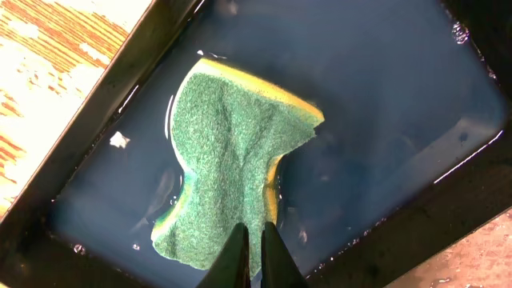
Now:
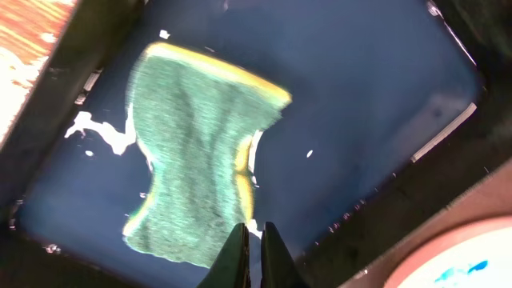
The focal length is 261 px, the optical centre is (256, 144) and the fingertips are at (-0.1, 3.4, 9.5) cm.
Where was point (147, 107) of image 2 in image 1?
[188, 120]
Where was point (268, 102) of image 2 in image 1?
[303, 121]
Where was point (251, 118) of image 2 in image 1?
[286, 135]
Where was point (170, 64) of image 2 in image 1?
[214, 81]
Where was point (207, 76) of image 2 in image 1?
[248, 94]
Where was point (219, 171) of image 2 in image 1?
[250, 184]
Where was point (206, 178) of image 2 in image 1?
[236, 189]
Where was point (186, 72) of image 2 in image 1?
[228, 89]
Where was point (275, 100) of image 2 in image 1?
[310, 119]
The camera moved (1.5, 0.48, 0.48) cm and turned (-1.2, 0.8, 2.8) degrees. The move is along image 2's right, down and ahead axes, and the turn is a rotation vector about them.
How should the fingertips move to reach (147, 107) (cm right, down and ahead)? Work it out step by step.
Match in image 1: (188, 120)
Lens distortion: small
Without the rotation = (188, 120) rotated by (1.2, -0.8, -2.8) degrees = (183, 118)
Disparity in x = 183 − 147 = 36 px
Pixels from centre = 183 − 256 = -73 px
Depth = (focal length × move right − pixels from centre × move ahead) / disparity = (261 × 1.5 − (-73) × 0.48) / 36 = (391.5 − (-35.04)) / 36 = 426.54 / 36 = 11.8 cm
Right of the camera = (x − centre x) × depth / focal length = (147 − 256) × 11.8 / 261 = -4.9 cm
Down from the camera = (y − centre y) × depth / focal length = (107 − 144) × 11.8 / 261 = -1.7 cm
Offset = (right, down, depth) − fingertips = (-4.9, -1.7, 11.8) − (-0.1, 3.4, 9.5) = (-4.8, -5.1, 2.3) cm
Between the fingers? no
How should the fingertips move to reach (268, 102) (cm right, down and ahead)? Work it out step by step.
Match in image 1: (303, 121)
Lens distortion: small
Without the rotation = (303, 121) rotated by (1.2, -0.8, -2.8) degrees = (298, 113)
Disparity in x = 298 − 268 = 30 px
Pixels from centre = 298 − 256 = 42 px
Depth = (focal length × move right − pixels from centre × move ahead) / disparity = (261 × 1.5 − 42 × 0.48) / 30 = (391.5 − 20.16) / 30 = 371.34 / 30 = 12.4 cm
Right of the camera = (x − centre x) × depth / focal length = (268 − 256) × 12.4 / 261 = 0.6 cm
Down from the camera = (y − centre y) × depth / focal length = (102 − 144) × 12.4 / 261 = -2.0 cm
Offset = (right, down, depth) − fingertips = (0.6, -2.0, 12.4) − (-0.1, 3.4, 9.5) = (0.7, -5.4, 2.9) cm
Between the fingers? no
